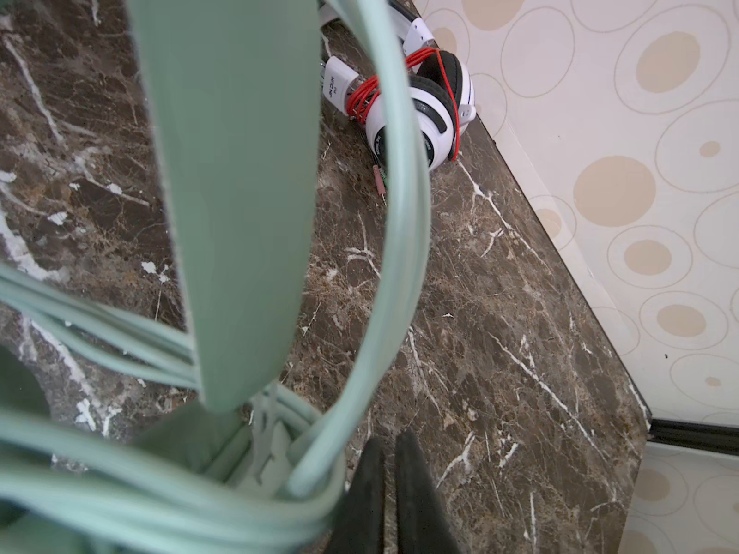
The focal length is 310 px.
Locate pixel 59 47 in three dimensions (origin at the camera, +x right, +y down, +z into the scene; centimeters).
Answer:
(-24.4, -17.1, 26.2)

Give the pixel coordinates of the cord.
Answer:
(408, 241)

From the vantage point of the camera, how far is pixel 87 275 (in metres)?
0.24

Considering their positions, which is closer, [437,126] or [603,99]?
[437,126]

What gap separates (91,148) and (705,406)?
871mm

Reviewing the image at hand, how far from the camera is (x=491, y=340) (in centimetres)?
39.3

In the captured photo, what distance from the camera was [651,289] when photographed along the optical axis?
1.523ft

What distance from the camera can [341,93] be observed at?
13.18 inches

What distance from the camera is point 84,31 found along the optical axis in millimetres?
272

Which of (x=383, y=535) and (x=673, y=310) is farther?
(x=673, y=310)

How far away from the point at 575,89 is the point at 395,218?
0.51 meters

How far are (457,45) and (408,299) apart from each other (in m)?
0.57

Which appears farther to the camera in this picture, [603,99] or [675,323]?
[675,323]

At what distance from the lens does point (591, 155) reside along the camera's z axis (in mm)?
440

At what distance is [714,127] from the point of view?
33.6 centimetres

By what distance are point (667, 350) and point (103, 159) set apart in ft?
2.54

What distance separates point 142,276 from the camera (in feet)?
0.82

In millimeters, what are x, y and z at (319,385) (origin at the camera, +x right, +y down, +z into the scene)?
(-44, 93, 288)
